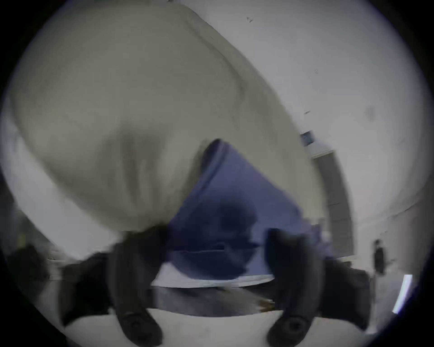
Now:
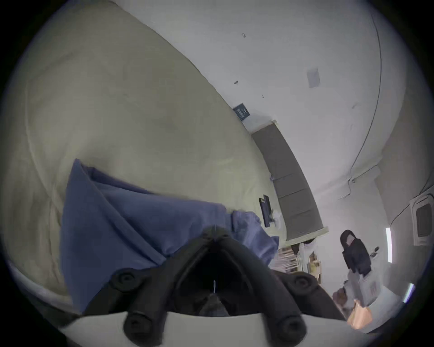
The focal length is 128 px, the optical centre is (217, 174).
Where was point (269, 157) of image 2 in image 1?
[327, 184]
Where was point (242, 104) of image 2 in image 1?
[310, 131]
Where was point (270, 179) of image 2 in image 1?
[326, 203]
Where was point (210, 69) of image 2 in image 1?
[288, 98]
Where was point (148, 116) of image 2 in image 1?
[293, 168]
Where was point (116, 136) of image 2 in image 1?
[291, 184]
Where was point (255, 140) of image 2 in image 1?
[319, 166]
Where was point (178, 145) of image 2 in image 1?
[301, 186]
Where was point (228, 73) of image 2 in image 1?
[303, 103]
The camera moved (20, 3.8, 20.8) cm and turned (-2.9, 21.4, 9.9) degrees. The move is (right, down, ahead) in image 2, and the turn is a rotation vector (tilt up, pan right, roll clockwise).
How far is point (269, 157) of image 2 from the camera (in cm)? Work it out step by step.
Match in image 1: (327, 184)
Lens distortion: too large to triangulate
Depth ≈ 109.0 cm
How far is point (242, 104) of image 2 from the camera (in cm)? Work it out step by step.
Match in image 1: (310, 131)
Lens distortion: too large to triangulate
Depth ≈ 112.7 cm
